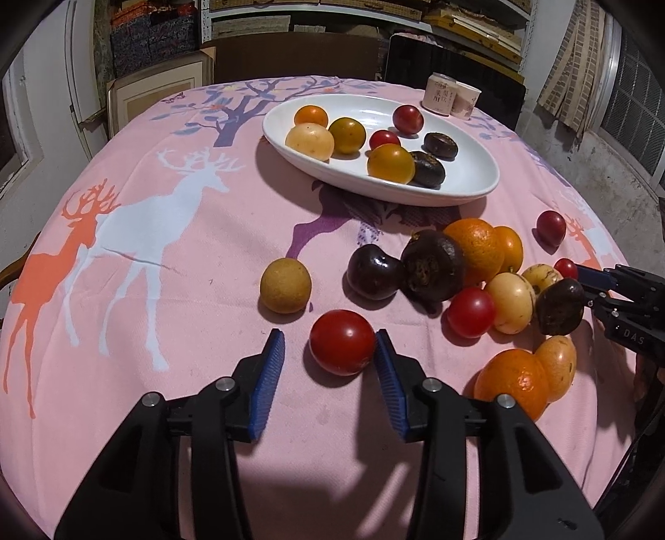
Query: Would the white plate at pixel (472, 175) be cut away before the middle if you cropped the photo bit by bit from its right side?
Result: yes
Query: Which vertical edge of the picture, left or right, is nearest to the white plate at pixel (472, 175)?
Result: right
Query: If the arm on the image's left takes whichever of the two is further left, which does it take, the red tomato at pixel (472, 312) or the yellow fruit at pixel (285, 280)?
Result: the yellow fruit
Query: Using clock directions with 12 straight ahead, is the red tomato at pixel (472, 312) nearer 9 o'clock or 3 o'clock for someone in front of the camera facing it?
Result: 9 o'clock
